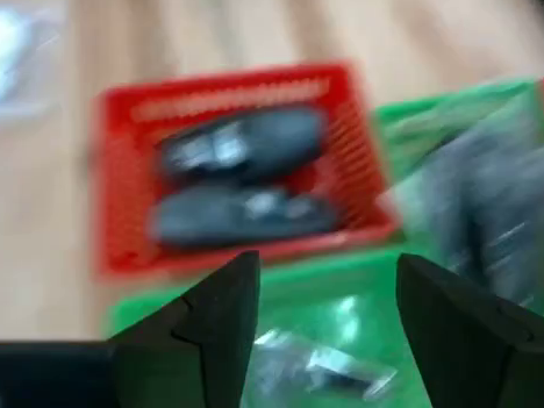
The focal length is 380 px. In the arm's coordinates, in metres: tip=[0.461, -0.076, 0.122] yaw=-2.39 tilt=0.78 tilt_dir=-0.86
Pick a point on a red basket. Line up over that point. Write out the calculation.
Red basket: pixel (150, 111)
Spot straight below the gripper: (301, 318)
Error right in the image ≈ -0.096 m
Error up in the image ≈ 0.118 m
Image right, in the arm's axes = (cos(yaw), sin(yaw)) = (cos(-2.39), sin(-2.39)) = (-0.731, -0.683)
Image up, in the arm's axes = (-sin(yaw), cos(yaw)) = (0.683, -0.731)
Move = error right × image right + error up × image up = -0.096 × (-0.731, -0.683) + 0.118 × (0.683, -0.731) = (0.151, -0.021) m
Goal = tip + move = (0.461, -0.076) + (0.151, -0.021) = (0.612, -0.097) m
Length of the move = √(0.151² + (-0.021)²) = 0.152 m
Lined up before moving (within 0.02 m)? 0.152 ≥ 0.02, so no
